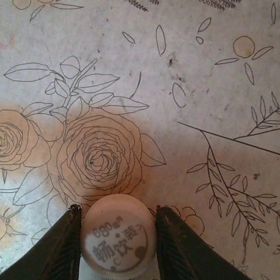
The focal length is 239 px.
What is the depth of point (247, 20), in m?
0.099
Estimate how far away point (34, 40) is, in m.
0.103
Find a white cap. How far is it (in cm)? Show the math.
Pixel: (118, 239)
Edge pixels: (81, 237), (156, 237)
Size in the image = 156 − 81 = 75 px
True size ≈ 2.8 cm
Depth = focal length × true size / size in the image = 239 × 2.8 / 75 = 8.9 cm
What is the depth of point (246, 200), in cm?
9.6
